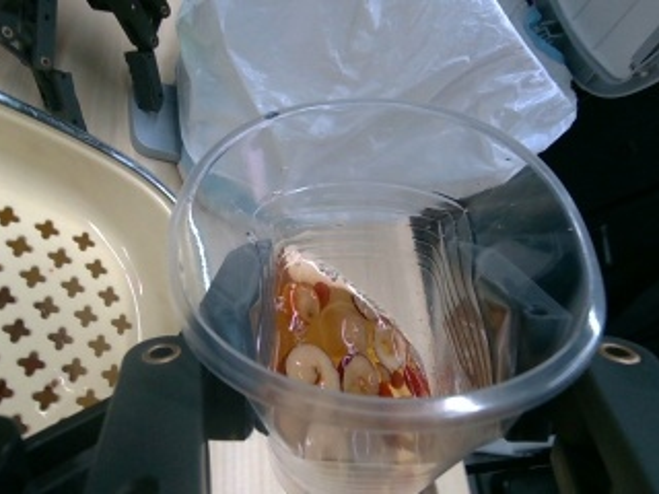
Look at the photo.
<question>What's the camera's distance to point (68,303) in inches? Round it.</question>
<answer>6 inches</answer>
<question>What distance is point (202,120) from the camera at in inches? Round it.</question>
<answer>11 inches</answer>
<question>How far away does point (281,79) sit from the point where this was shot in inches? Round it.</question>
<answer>10 inches</answer>
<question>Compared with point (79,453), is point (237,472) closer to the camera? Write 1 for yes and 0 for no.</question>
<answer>0</answer>
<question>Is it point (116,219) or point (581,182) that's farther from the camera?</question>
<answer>point (581,182)</answer>
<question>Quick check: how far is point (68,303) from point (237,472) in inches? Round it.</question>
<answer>7 inches</answer>
